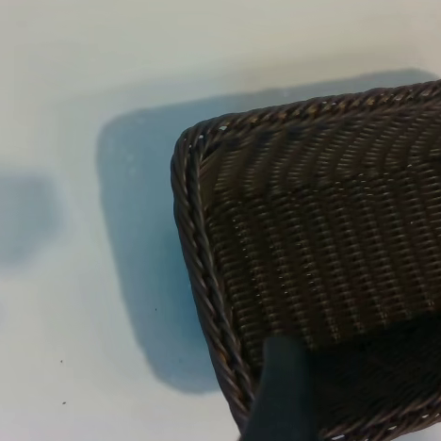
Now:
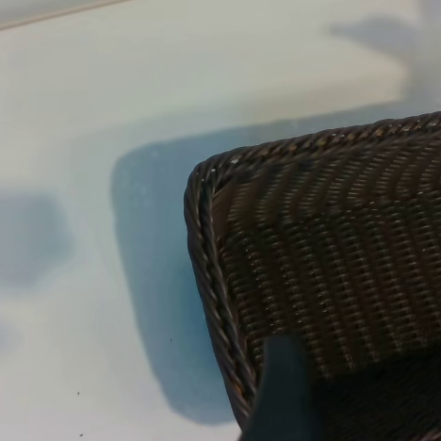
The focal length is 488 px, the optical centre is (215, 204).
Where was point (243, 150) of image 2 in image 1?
[232, 116]
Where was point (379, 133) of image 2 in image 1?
[370, 102]
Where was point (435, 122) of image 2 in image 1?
[428, 92]
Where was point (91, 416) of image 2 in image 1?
[75, 384]
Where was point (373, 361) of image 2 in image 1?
[358, 332]
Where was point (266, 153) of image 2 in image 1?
[255, 120]
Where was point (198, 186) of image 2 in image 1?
[185, 152]
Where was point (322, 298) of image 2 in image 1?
[309, 269]
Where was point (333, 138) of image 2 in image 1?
[323, 105]
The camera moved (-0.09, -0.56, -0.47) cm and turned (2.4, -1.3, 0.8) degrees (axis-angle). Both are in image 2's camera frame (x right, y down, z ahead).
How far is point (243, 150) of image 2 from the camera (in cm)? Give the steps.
In image 1: (232, 116)
Lens distortion: small
With the camera's turn undone = (232, 116) rotated by (-2.4, 1.3, -0.8) degrees = (242, 137)
Disparity in y = 137 - 150 = -13 px
Pixels from centre = 137 - 204 = -67 px
Depth = (focal length * move down - pixels from centre * move ahead) / disparity = (488 * (-0.56) - (-67) * (-0.47)) / (-13) = (-273.28 - 31.49) / (-13) = -304.77 / (-13) = 23.4 cm
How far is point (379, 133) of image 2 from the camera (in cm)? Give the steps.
In image 1: (370, 102)
Lens distortion: small
With the camera's turn undone = (370, 102) rotated by (-2.4, 1.3, -0.8) degrees = (380, 120)
Disparity in y = 120 - 133 = -13 px
Pixels from centre = 120 - 204 = -84 px
Depth = (focal length * move down - pixels from centre * move ahead) / disparity = (488 * (-0.56) - (-84) * (-0.47)) / (-13) = (-273.28 - 39.48) / (-13) = -312.76 / (-13) = 24.1 cm
